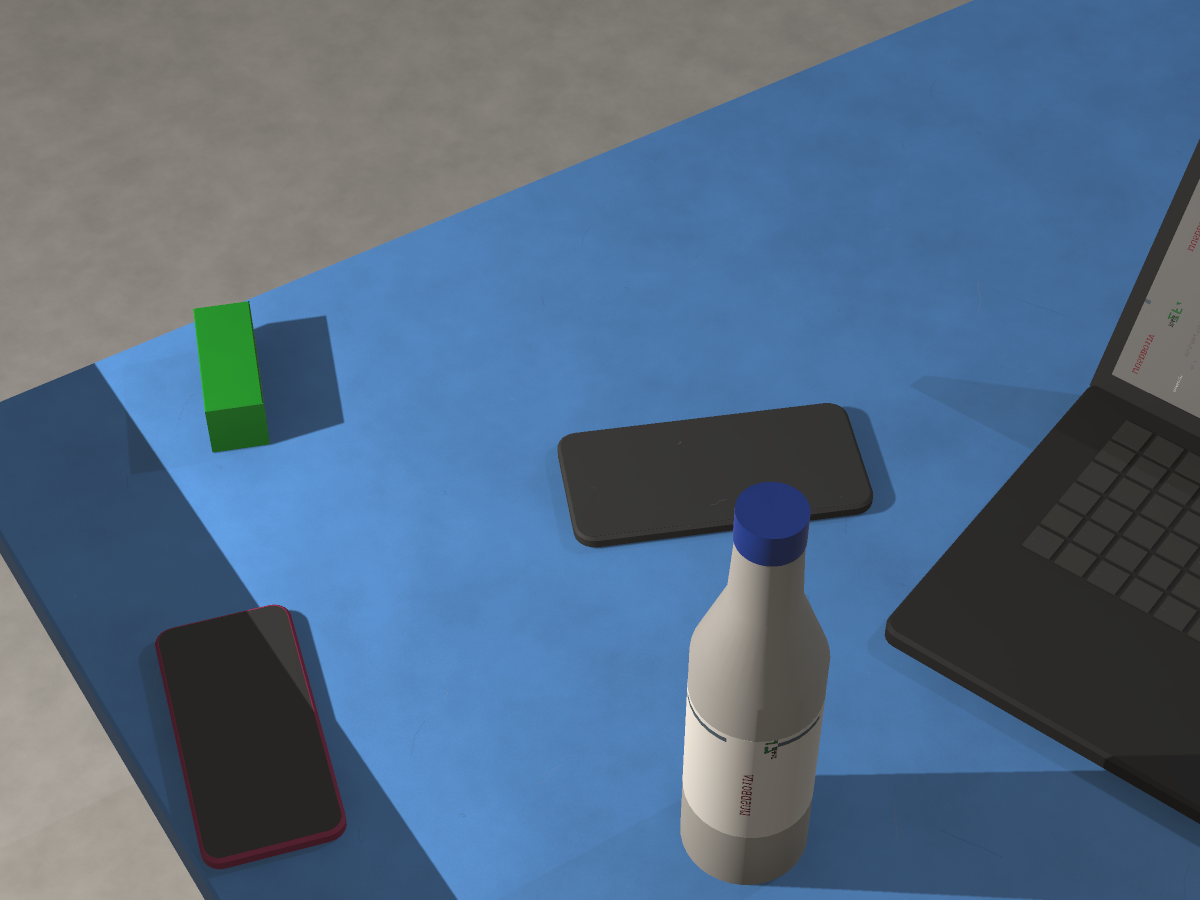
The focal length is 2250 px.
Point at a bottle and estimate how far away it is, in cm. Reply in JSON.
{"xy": [755, 700], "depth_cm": 93.6}
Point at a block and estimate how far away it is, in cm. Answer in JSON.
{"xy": [230, 377], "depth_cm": 121.2}
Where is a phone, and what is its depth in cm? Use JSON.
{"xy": [707, 472], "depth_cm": 120.1}
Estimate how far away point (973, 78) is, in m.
1.44
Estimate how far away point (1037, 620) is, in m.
1.13
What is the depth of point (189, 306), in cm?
251.6
